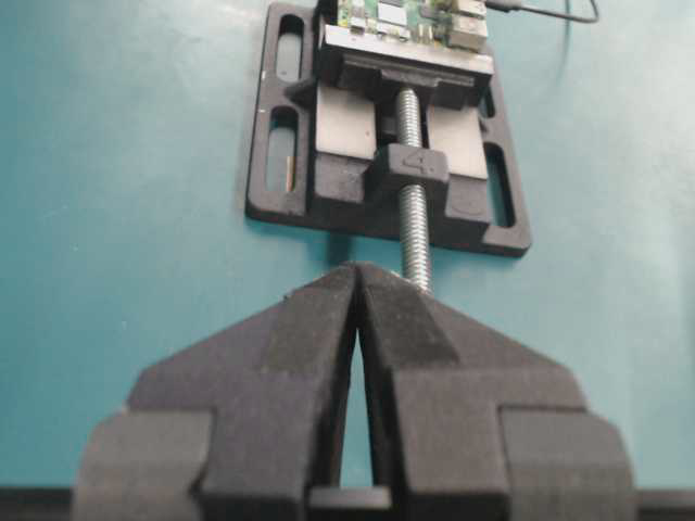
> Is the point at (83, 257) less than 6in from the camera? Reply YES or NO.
NO
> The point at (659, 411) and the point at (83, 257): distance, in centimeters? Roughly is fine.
In the real scene, the point at (659, 411) and the point at (83, 257) are separated by 31cm, point to point.
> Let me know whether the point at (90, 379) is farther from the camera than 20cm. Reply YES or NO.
YES
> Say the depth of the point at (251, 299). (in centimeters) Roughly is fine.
The camera sees the point at (251, 299) at a depth of 34cm.
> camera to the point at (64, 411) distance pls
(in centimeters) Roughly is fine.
The distance from the camera to the point at (64, 411) is 29cm.
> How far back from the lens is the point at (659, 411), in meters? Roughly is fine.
In camera coordinates, the point at (659, 411) has a depth of 0.36m.
